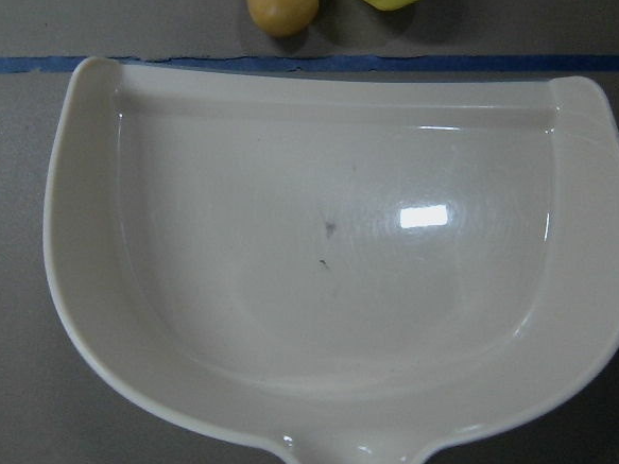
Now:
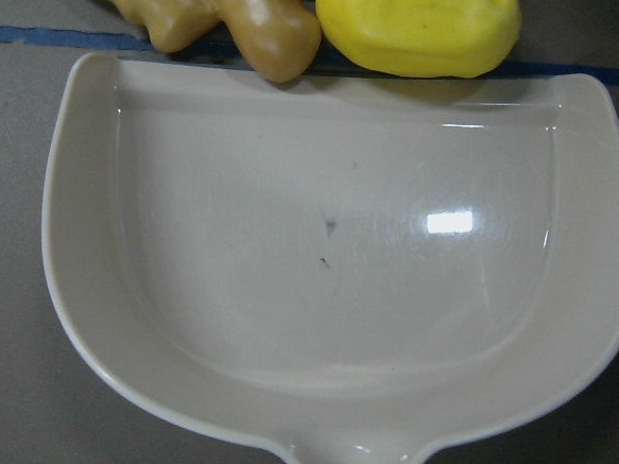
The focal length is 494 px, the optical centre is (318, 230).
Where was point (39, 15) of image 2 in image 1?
[53, 45]
